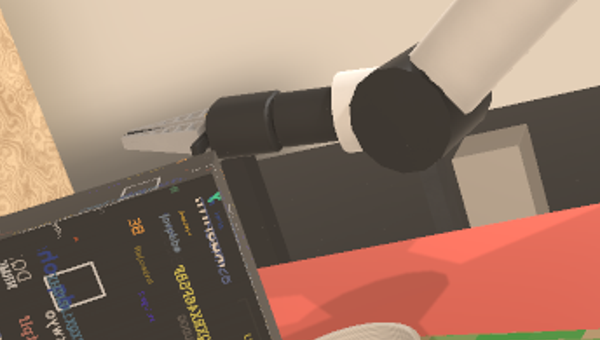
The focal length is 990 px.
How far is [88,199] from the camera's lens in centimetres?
58.1

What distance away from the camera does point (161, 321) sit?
0.567 metres

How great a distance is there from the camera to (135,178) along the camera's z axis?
1.959ft

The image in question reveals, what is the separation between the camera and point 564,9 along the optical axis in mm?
698

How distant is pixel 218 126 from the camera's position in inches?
33.71

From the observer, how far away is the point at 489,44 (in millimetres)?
725

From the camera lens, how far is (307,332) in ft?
2.634
